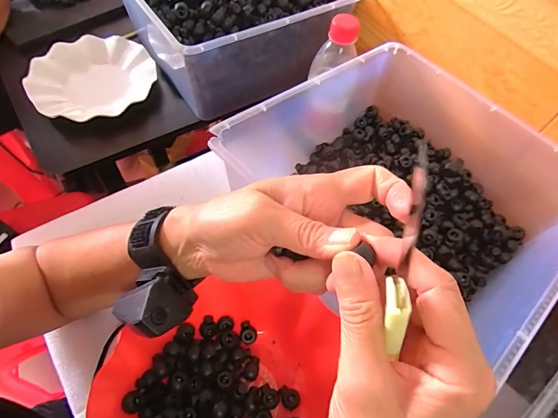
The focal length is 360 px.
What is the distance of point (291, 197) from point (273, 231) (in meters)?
0.02

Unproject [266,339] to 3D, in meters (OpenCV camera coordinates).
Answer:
(-0.013, 0.135, 0.377)

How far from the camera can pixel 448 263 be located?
0.41m

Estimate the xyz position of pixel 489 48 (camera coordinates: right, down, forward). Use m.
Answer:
(0.248, -0.189, 0.429)

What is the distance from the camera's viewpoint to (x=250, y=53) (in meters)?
0.49

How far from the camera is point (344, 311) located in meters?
0.17

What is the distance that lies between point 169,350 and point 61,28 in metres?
0.58

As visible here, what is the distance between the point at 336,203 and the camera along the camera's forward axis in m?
0.21

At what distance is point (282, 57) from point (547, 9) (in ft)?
1.03

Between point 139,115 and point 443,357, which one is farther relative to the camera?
point 139,115

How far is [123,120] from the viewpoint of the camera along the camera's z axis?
1.732 feet

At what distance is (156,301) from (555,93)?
17.43 inches

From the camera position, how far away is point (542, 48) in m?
0.38

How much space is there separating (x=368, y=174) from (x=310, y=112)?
0.27 metres

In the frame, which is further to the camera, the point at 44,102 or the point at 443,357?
the point at 44,102

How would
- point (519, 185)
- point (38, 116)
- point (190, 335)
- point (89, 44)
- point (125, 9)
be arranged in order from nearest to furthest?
point (190, 335), point (519, 185), point (38, 116), point (89, 44), point (125, 9)

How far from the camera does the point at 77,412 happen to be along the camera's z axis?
347 millimetres

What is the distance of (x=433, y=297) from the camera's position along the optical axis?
169 millimetres

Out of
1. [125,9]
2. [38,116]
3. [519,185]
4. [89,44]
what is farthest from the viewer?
[125,9]

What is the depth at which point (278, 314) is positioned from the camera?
1.214 ft

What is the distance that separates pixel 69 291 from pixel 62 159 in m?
0.29

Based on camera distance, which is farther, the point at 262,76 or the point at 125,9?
the point at 125,9

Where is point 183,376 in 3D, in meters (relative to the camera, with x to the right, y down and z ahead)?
(-0.087, 0.153, 0.332)
